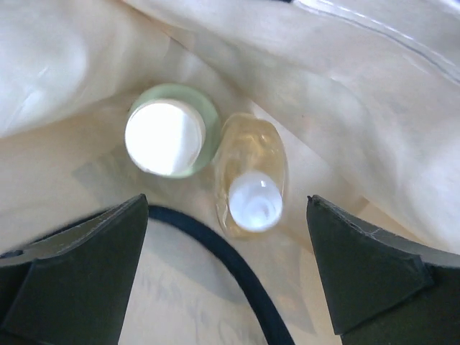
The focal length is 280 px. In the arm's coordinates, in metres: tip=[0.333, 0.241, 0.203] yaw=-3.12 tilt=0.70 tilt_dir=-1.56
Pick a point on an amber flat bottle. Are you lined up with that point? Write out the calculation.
Amber flat bottle: at (251, 180)
Spot straight below the gripper: (226, 199)
Error right in the image ≈ 0.014 m
Error up in the image ≈ 0.011 m
Image right, in the arm's axes = (cos(yaw), sin(yaw)) = (cos(-3.12), sin(-3.12)) = (-1.000, -0.022)
Image up, in the arm's axes = (-sin(yaw), cos(yaw)) = (0.022, -1.000)
Move = error right × image right + error up × image up = 0.014 × (-1.000, -0.022) + 0.011 × (0.022, -1.000) = (-0.014, -0.011) m
New position = tip + move = (0.333, 0.241) + (-0.014, -0.011) = (0.319, 0.230) m
Length of the move = √((-0.014)² + (-0.011)²) = 0.018 m
Lined up (within 0.02 m)? 0.018 < 0.02, so yes
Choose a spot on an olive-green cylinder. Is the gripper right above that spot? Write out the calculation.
Olive-green cylinder: at (171, 139)
Spot straight below the gripper: (226, 199)
Error right in the image ≈ -0.033 m
Error up in the image ≈ 0.033 m
Image right, in the arm's axes = (cos(yaw), sin(yaw)) = (cos(-3.12), sin(-3.12)) = (-1.000, -0.022)
Image up, in the arm's axes = (-sin(yaw), cos(yaw)) = (0.022, -1.000)
Move = error right × image right + error up × image up = -0.033 × (-1.000, -0.022) + 0.033 × (0.022, -1.000) = (0.034, -0.032) m
New position = tip + move = (0.333, 0.241) + (0.034, -0.032) = (0.367, 0.209) m
Length of the move = √(0.034² + (-0.032)²) = 0.047 m
Lined up (within 0.02 m)? 0.047 ≥ 0.02, so no
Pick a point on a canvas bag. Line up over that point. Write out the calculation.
Canvas bag: at (345, 108)
Spot straight below the gripper: (226, 199)
Error right in the image ≈ 0.085 m
Error up in the image ≈ 0.053 m
Image right, in the arm's axes = (cos(yaw), sin(yaw)) = (cos(-3.12), sin(-3.12)) = (-1.000, -0.022)
Image up, in the arm's axes = (-sin(yaw), cos(yaw)) = (0.022, -1.000)
Move = error right × image right + error up × image up = 0.085 × (-1.000, -0.022) + 0.053 × (0.022, -1.000) = (-0.084, -0.055) m
New position = tip + move = (0.333, 0.241) + (-0.084, -0.055) = (0.249, 0.186) m
Length of the move = √((-0.084)² + (-0.055)²) = 0.100 m
Lined up before moving (within 0.02 m)? 0.100 ≥ 0.02, so no
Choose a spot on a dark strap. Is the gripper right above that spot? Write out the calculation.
Dark strap: at (216, 251)
Spot straight below the gripper: (226, 199)
Error right in the image ≈ -0.008 m
Error up in the image ≈ -0.066 m
Image right, in the arm's axes = (cos(yaw), sin(yaw)) = (cos(-3.12), sin(-3.12)) = (-1.000, -0.022)
Image up, in the arm's axes = (-sin(yaw), cos(yaw)) = (0.022, -1.000)
Move = error right × image right + error up × image up = -0.008 × (-1.000, -0.022) + (-0.066) × (0.022, -1.000) = (0.007, 0.066) m
New position = tip + move = (0.333, 0.241) + (0.007, 0.066) = (0.340, 0.307) m
Length of the move = √(0.007² + 0.066²) = 0.066 m
Lined up (within 0.02 m)? 0.066 ≥ 0.02, so no
